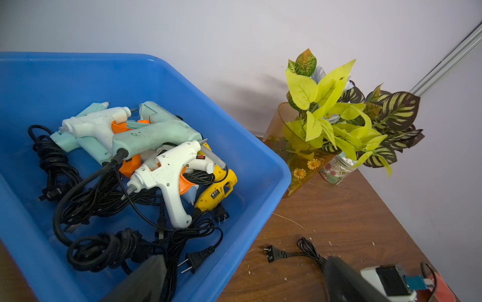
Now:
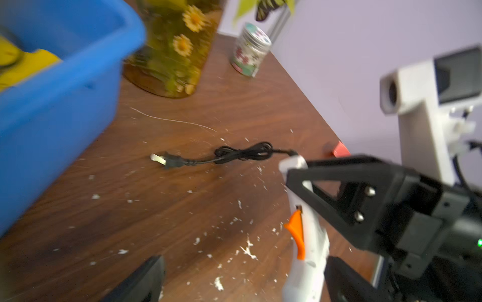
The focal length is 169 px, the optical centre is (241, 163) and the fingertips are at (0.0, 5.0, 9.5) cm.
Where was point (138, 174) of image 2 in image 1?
[255, 252]
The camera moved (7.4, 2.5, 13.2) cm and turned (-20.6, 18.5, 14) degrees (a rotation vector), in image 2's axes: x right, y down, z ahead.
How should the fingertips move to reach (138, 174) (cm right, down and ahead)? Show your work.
Same point in image 1: (255, 252)
Lens distortion: small
Corrected for the turn = (255, 252) rotated by (20.6, -18.5, -14) degrees = (213, 186)
Disparity in x = 213 - 138 = 75 px
Pixels from centre = 213 - 241 = -28 px
Depth = (focal length × move right - pixels from centre × move ahead) / disparity = (169 × 7.4 - (-28) × 13.2) / 75 = (1250.6 - (-369.6)) / 75 = 1620.2 / 75 = 21.6 cm
Right of the camera = (x - centre x) × depth / focal length = (138 - 241) × 21.6 / 169 = -13.2 cm
Down from the camera = (y - centre y) × depth / focal length = (174 - 163) × 21.6 / 169 = 1.4 cm
From the fingertips = (right, down, depth) - fingertips = (-13.2, 1.4, 21.6) - (0.0, 5.0, 9.5) = (-13.2, -3.6, 12.1) cm
If I closed now, would that point be between the fingertips? no
